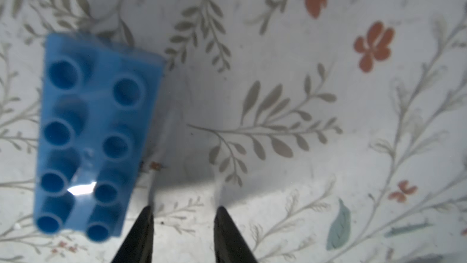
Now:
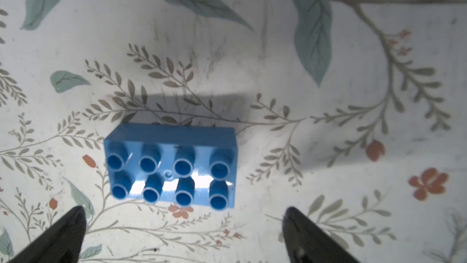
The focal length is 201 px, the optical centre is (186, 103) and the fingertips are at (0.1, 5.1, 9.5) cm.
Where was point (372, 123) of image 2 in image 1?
out of view
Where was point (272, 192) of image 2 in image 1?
[193, 86]
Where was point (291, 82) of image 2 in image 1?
out of view
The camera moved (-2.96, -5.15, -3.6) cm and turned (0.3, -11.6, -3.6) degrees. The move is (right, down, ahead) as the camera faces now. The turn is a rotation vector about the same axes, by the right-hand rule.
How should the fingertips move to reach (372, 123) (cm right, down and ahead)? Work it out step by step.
Same point in image 1: out of view, so can't triangulate
Estimated depth ≈ 9.2 cm
Right of the camera = (x - centre x) × depth / focal length = (372 - 186) × 9.2 / 201 = 8.5 cm
Down from the camera = (y - centre y) × depth / focal length = (123 - 103) × 9.2 / 201 = 0.9 cm
From the fingertips = (right, down, depth) - fingertips = (8.5, 0.9, 9.2) - (0.1, 5.1, 9.5) = (8.4, -4.2, -0.3) cm
Is that point where the fingertips would close? no
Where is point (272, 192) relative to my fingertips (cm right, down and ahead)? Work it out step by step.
Same point in image 1: (193, 86)
Lens distortion: small
Without the rotation = (193, 86) rotated by (-0.3, 11.6, 3.6) degrees = (236, 88)
Shift in y = 88 - 192 = -104 px
Pixels from centre = 88 - 103 = -15 px
Depth = (focal length × move down - pixels from centre × move ahead) / shift = (201 × (-5.15) - (-15) × (-3.6)) / (-104) = (-1035.15 - 54) / (-104) = -1089.15 / (-104) = 10.5 cm
Right of the camera ≈ 4.5 cm
Down from the camera ≈ 4.3 cm
From the fingertips = (right, down, depth) - fingertips = (4.5, 4.3, 10.5) - (0.1, 5.1, 9.5) = (4.4, -0.8, 1.0) cm
Is that point where the fingertips would close? maybe
